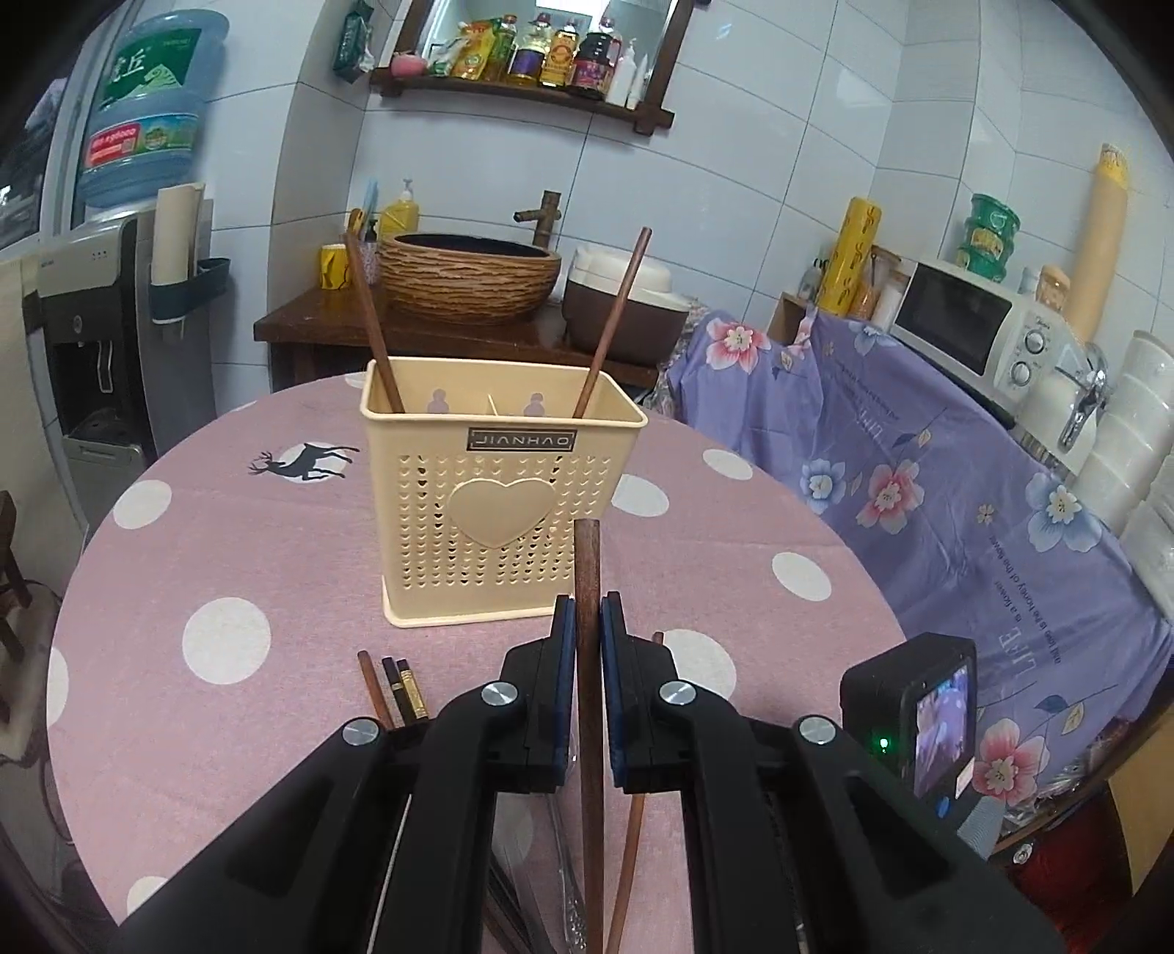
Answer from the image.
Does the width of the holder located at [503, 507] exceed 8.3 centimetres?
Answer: yes
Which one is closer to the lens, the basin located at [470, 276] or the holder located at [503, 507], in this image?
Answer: the holder
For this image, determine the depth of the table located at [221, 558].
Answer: 0.255 metres
